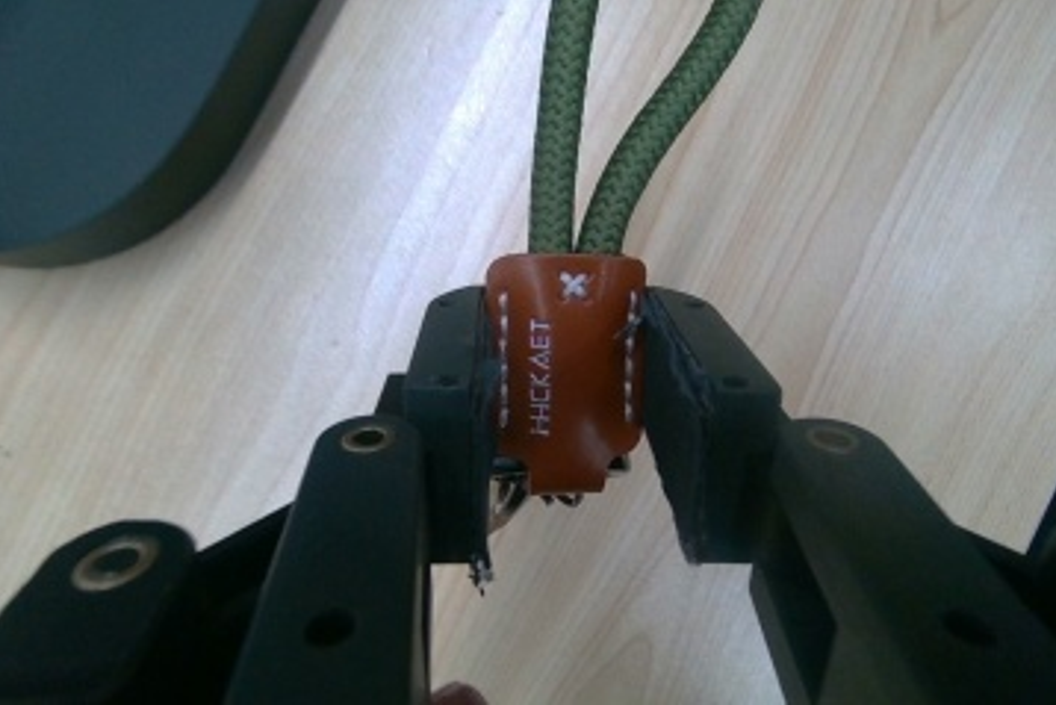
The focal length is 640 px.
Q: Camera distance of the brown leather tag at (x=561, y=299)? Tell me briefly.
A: The camera sees the brown leather tag at (x=561, y=299) at a depth of 8.9 cm.
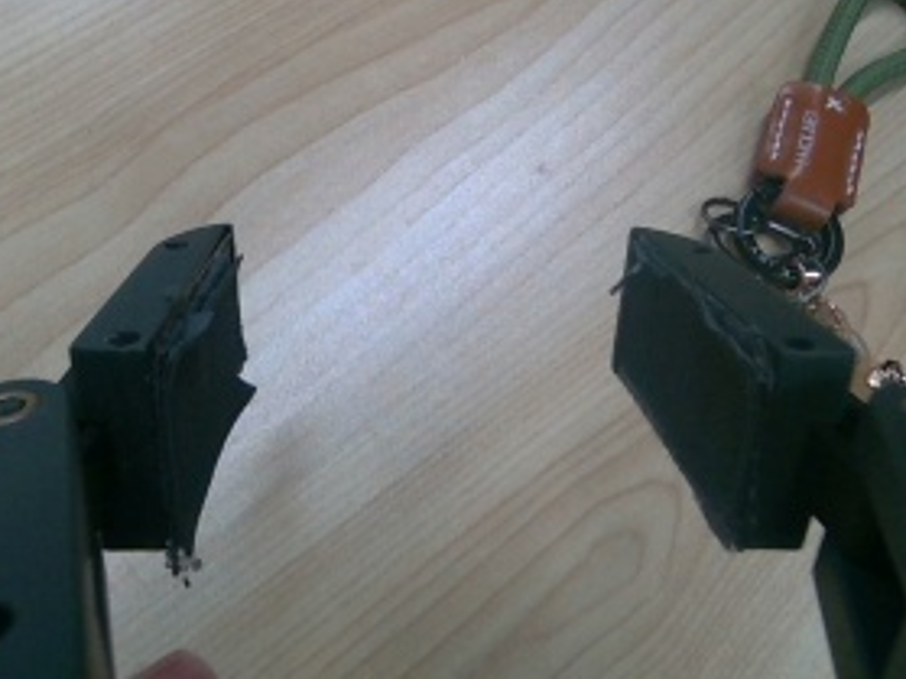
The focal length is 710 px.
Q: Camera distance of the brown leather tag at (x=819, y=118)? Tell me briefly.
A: The camera sees the brown leather tag at (x=819, y=118) at a depth of 18.2 cm.
